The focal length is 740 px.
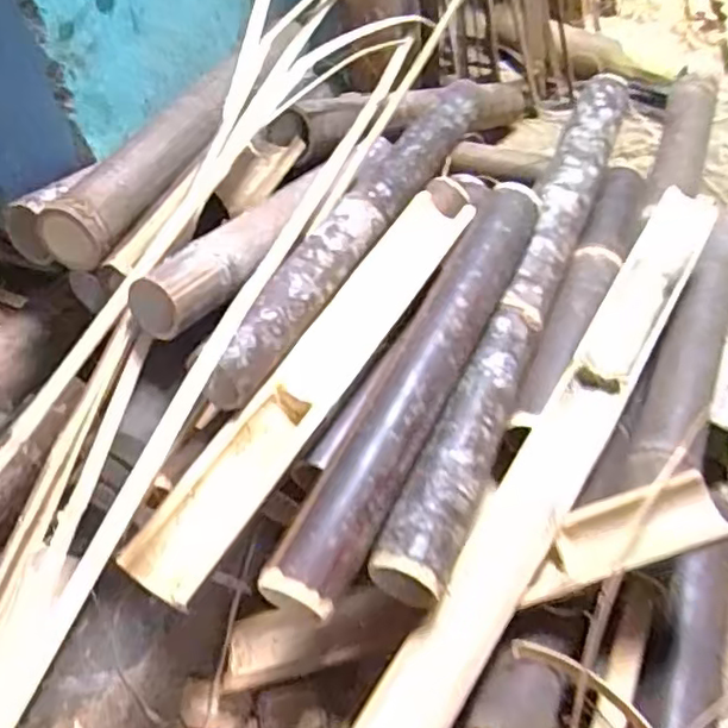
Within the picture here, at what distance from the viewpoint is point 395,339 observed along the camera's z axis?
0.661 metres

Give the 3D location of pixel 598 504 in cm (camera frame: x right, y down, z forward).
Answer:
(19.3, 11.6, 60.5)

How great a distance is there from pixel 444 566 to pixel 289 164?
47.9 cm

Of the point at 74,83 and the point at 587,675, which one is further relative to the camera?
the point at 74,83

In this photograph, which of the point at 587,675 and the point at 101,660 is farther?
the point at 101,660

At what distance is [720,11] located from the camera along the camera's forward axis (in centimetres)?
127.4

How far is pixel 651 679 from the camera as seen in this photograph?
0.590 meters

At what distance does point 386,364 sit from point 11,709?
16.02 inches

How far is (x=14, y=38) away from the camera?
0.727m

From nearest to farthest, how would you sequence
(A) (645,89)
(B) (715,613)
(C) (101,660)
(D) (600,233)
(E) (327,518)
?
(E) (327,518)
(B) (715,613)
(C) (101,660)
(D) (600,233)
(A) (645,89)

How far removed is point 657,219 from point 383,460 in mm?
397

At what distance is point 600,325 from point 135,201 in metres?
0.446

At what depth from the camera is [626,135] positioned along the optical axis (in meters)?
1.170

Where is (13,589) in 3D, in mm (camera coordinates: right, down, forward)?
(-283, 182, 594)

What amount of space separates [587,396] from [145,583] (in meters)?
0.404

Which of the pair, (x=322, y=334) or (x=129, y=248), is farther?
(x=322, y=334)

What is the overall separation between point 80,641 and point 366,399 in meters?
0.383

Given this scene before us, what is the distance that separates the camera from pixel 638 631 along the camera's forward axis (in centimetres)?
61.2

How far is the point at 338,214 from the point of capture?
2.404 ft

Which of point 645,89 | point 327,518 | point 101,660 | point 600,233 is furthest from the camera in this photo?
point 645,89

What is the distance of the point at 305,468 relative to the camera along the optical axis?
0.631m

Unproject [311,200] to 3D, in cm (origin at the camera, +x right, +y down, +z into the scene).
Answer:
(-5.3, -16.5, 74.1)

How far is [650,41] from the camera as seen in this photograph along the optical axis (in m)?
1.322
